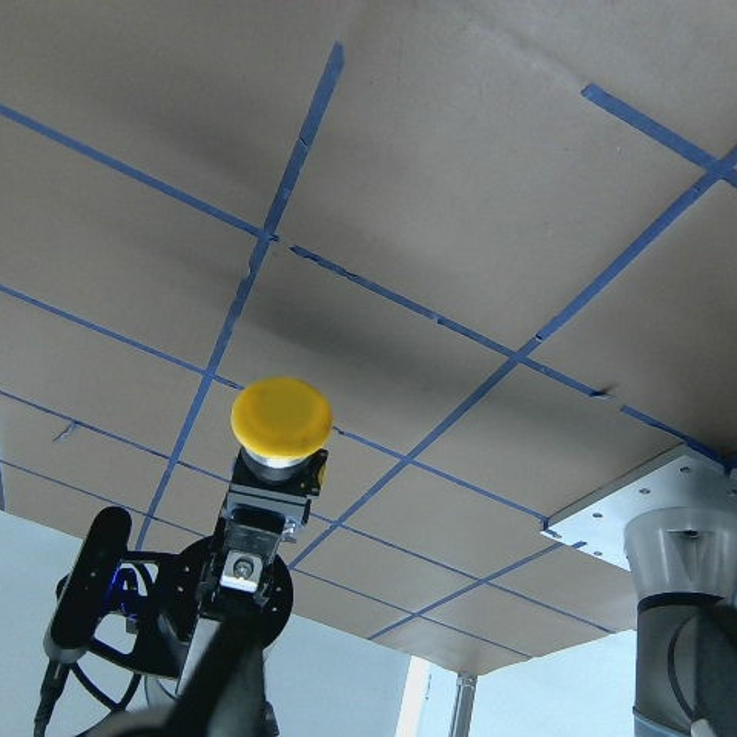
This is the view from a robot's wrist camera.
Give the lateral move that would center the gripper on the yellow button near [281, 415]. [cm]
left 10.2
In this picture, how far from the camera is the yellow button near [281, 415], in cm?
45.1
